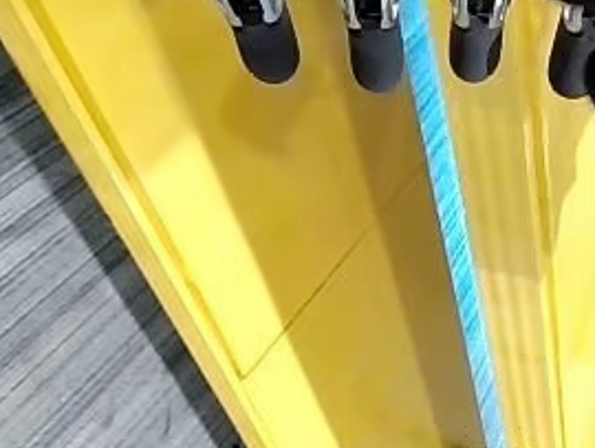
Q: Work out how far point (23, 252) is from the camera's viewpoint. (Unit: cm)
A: It's about 77.1 cm away.
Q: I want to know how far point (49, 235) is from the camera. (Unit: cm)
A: Estimated at 78.8 cm.
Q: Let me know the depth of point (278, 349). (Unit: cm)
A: Depth: 79.7 cm.
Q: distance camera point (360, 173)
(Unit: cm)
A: 87.0 cm from the camera.
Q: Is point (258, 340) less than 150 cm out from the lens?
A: yep
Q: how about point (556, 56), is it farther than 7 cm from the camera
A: yep
